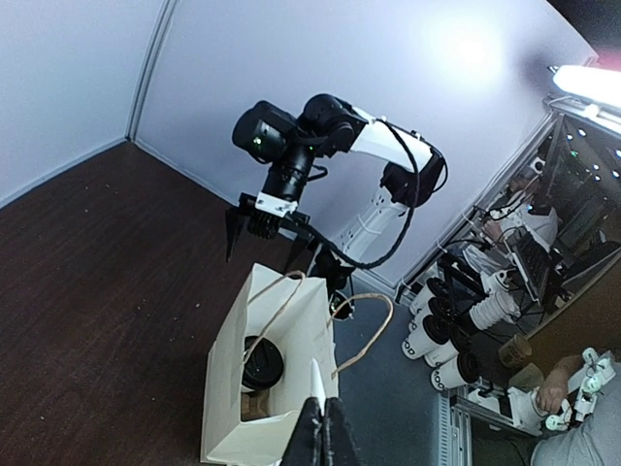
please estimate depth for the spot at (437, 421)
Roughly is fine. approximately 70 cm
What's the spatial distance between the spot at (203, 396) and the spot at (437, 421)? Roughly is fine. approximately 56 cm
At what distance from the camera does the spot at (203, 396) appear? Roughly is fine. approximately 50 cm
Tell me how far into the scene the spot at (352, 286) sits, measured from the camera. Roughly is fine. approximately 93 cm
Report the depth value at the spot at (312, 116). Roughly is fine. approximately 43 cm
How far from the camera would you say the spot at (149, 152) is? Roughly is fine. approximately 90 cm
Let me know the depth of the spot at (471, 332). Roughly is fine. approximately 97 cm
